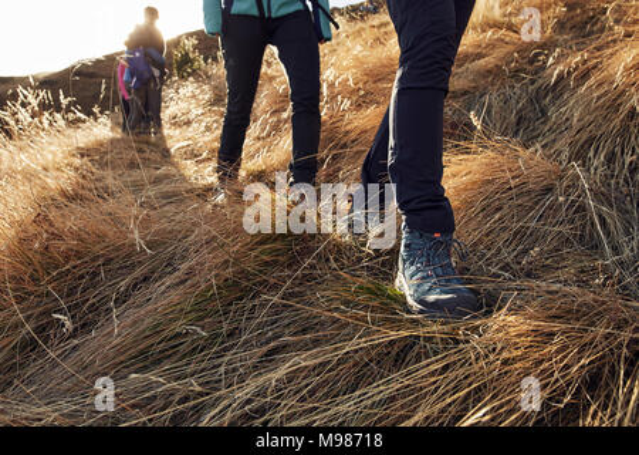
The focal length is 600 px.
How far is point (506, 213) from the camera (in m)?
2.730
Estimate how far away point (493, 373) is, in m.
1.886
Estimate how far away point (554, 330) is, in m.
1.946
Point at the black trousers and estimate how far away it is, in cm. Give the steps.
Position in the image: (247, 77)
Opposite edges: (269, 19), (296, 182)
Apparent span = √((296 − 269)² + (182 − 19)²) = 165 px
Real span ≈ 92.4 cm
Depth = focal length × real span ÷ apparent span = 600 × 92.4 ÷ 165 = 336.0 cm
